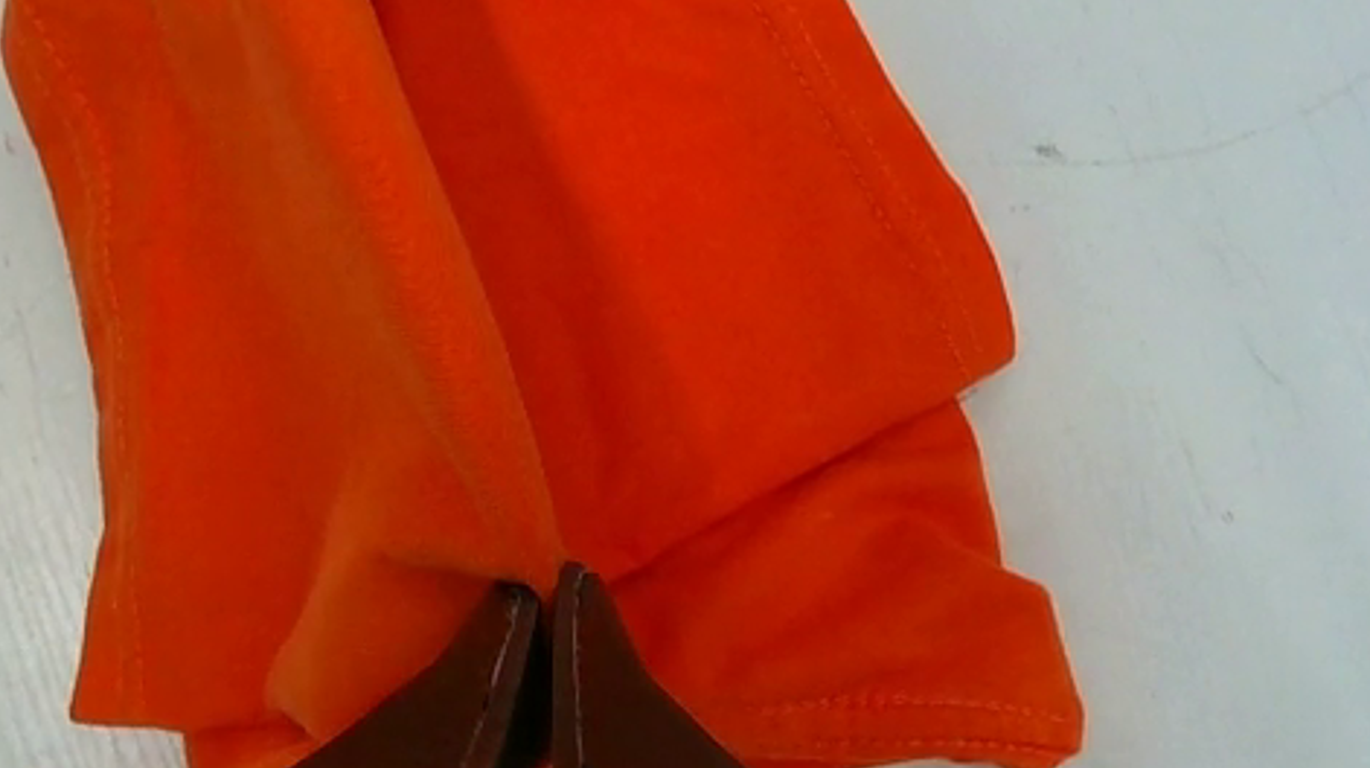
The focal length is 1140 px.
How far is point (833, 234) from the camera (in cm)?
24.6
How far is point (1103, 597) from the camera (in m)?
0.253
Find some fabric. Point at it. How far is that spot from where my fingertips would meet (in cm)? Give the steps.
Where the fingertips would meet: at (551, 601), depth ≈ 14.9 cm
Fabric: at (519, 231), depth ≈ 24.1 cm
Ahead = object depth - fingertip depth = 24.1 - 14.9 = 9.2 cm
Right of the fingertips ≈ -1.1 cm
Down from the fingertips ≈ -6.8 cm
Total distance = √(ahead² + right² + down²) = √(9.2² + (-1.1)² + (-6.8)²) = 11.5 cm
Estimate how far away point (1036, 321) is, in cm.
25.7
